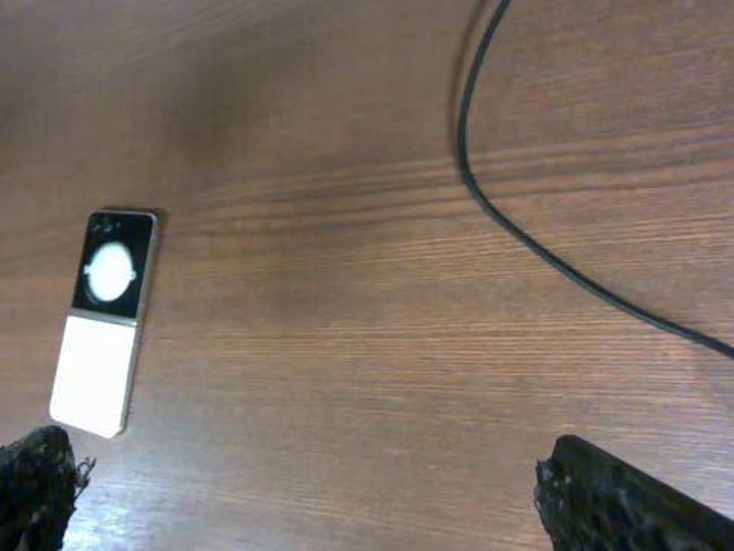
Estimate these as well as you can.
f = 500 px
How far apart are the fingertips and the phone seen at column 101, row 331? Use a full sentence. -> From the end effector fingertips to the phone seen at column 101, row 331 it is 0.33 metres.
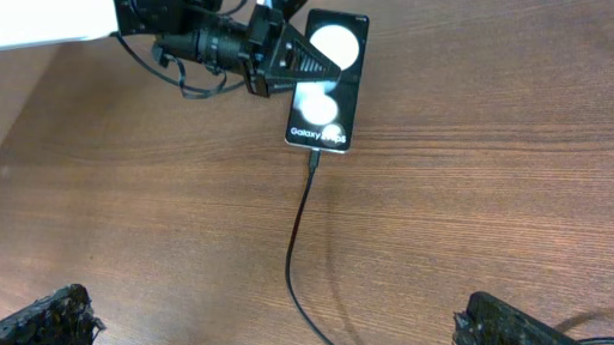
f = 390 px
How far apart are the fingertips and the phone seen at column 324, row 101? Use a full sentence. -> From the end effector fingertips to the phone seen at column 324, row 101 it is 0.35 metres.
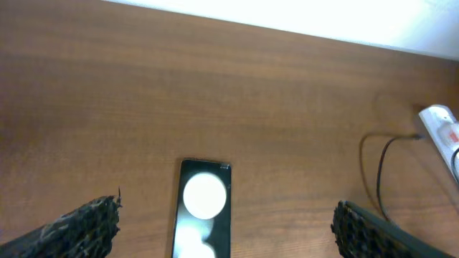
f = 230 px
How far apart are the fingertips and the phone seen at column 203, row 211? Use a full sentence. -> From the end effector fingertips to the phone seen at column 203, row 211 it is 0.22 metres.
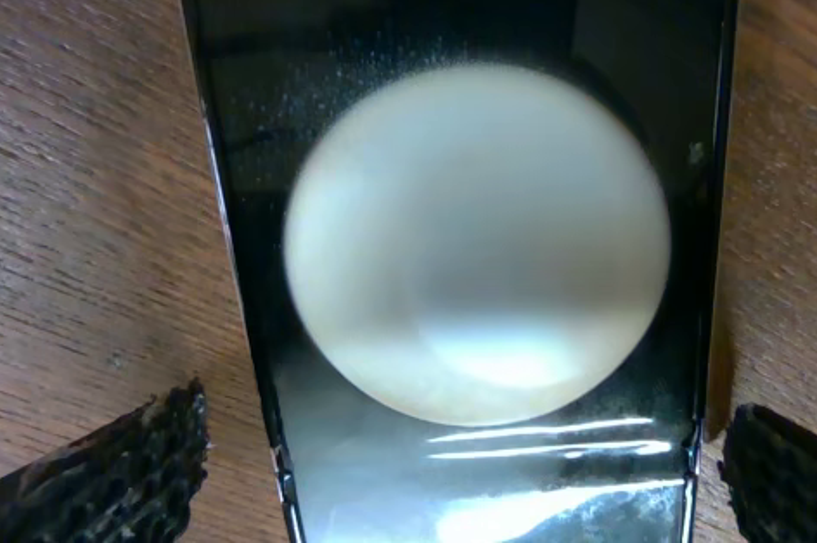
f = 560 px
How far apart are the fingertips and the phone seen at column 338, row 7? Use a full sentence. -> From the end effector fingertips to the phone seen at column 338, row 7 it is 0.07 metres.
